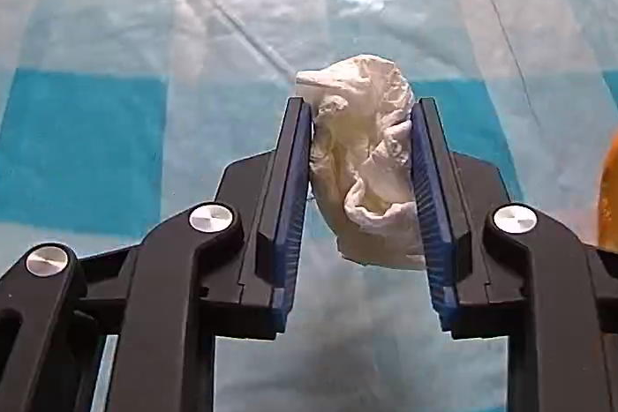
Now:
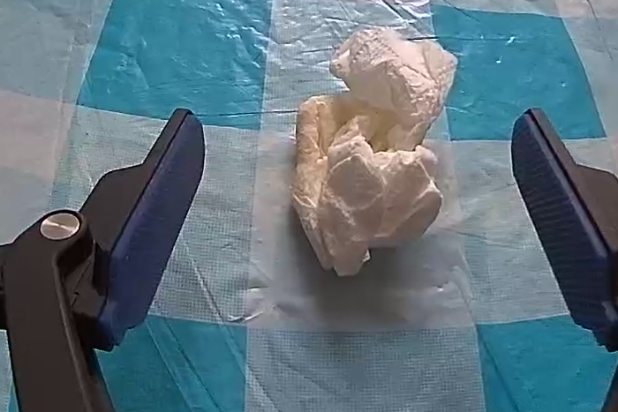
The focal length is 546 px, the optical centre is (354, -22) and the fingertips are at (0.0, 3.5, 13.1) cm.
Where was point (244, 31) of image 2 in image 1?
[140, 127]
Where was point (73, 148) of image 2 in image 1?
out of view
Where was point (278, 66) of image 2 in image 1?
[175, 167]
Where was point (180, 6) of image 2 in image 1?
[75, 101]
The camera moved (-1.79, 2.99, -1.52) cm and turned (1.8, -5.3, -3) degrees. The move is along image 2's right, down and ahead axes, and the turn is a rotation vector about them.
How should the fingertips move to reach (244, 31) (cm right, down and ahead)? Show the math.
Match in image 1: (140, 127)
Lens distortion: too large to triangulate
Depth by eye ≈ 17.0 cm
Right of the camera = (x − centre x) × depth / focal length = (244 − 354) × 17.0 / 546 = -3.4 cm
Down from the camera = (y − centre y) × depth / focal length = (31 − (-22)) × 17.0 / 546 = 1.7 cm
From the fingertips = (right, down, depth) − fingertips = (-3.4, 1.7, 17.0) − (0.0, 3.5, 13.1) = (-3.4, -1.8, 3.9) cm
If I closed now, would that point be between the fingertips? no
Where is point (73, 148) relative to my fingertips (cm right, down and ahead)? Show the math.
Match in image 1: out of view, so can't triangulate
Depth by eye ≈ 12.8 cm
Right of the camera ≈ -7.6 cm
Down from the camera ≈ 4.6 cm
From the fingertips = (right, down, depth) − fingertips = (-7.6, 4.6, 12.8) − (0.0, 3.5, 13.1) = (-7.6, 1.1, -0.3) cm
If I closed now, would that point be between the fingertips? no
